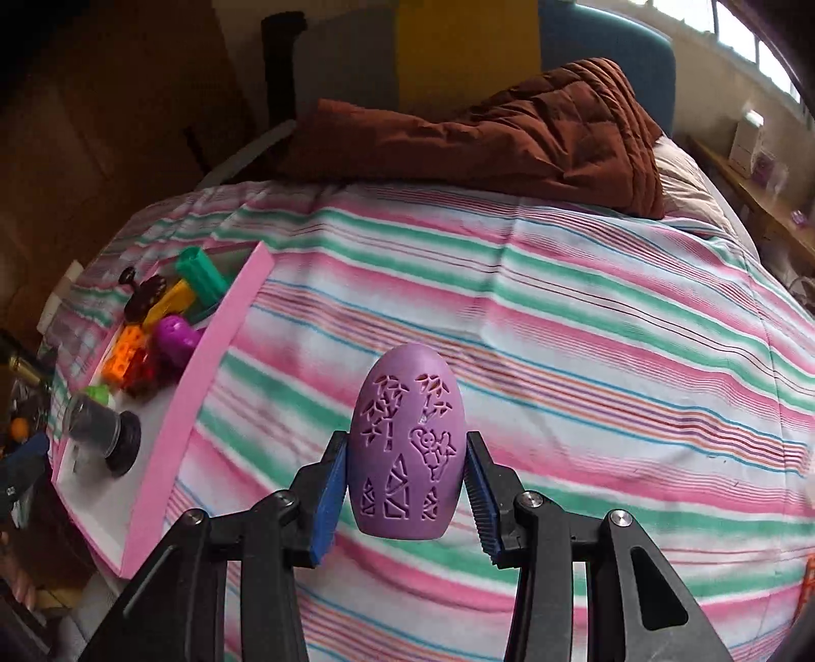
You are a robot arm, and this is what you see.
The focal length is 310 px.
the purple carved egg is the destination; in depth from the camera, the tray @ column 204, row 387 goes closer
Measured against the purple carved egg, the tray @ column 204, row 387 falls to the left in the image.
